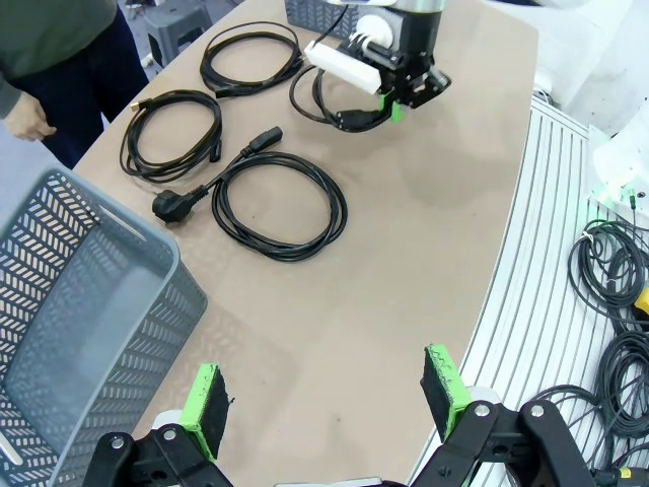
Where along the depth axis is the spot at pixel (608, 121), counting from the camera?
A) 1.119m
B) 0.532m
A
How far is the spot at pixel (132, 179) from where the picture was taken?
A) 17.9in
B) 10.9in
A
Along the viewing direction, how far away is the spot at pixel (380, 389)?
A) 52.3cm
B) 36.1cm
B
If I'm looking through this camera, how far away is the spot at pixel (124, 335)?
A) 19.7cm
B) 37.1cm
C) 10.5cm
B
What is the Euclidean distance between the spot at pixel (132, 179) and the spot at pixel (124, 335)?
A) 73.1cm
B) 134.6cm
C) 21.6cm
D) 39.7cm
C
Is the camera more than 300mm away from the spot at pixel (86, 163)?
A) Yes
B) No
A
